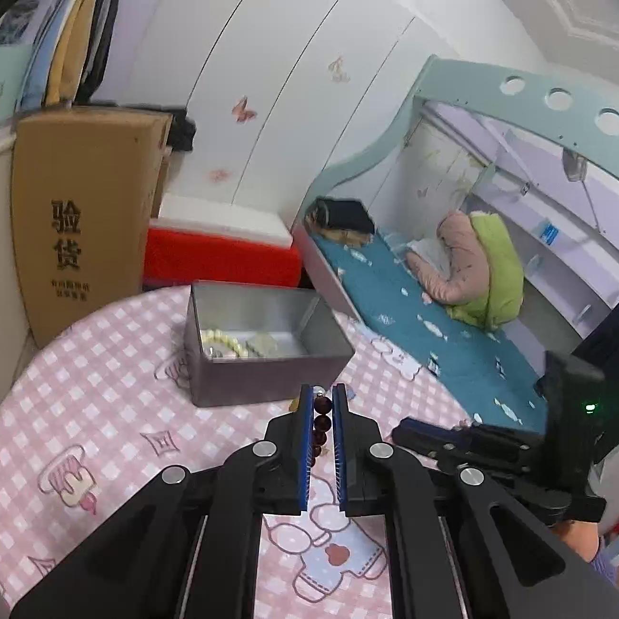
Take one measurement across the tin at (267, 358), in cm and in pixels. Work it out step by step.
Actual size ≈ 11.8 cm
Edges: (264, 403), (273, 288)
Size in pixels = sqrt((273 - 264)^2 + (403 - 288)^2) = 115 px
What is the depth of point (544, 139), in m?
0.68
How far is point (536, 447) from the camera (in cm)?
17.6
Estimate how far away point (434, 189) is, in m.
1.78
